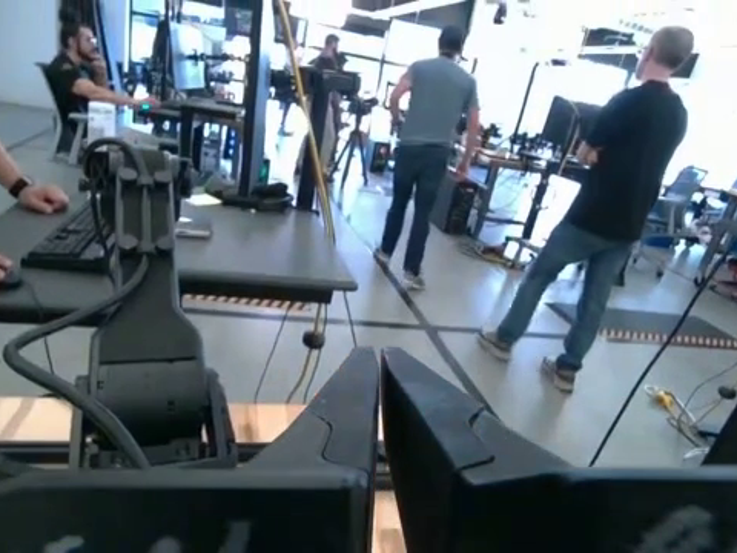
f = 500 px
**Question:** camera to pixel [183, 341] distance pls
**Answer:** around 1.0 feet

**Question:** Is pixel [131, 363] farther from the camera than pixel [490, 317], or is it the other way around?
**Answer:** pixel [490, 317]

**Question:** how far is it pixel [490, 317] to pixel [532, 417]
**Answer:** around 3.5 feet

**Question:** What's the range from the camera to pixel [594, 62]?
**Answer:** around 16.4 feet

**Question:** What's the depth to pixel [384, 331]?
**Answer:** around 9.7 feet

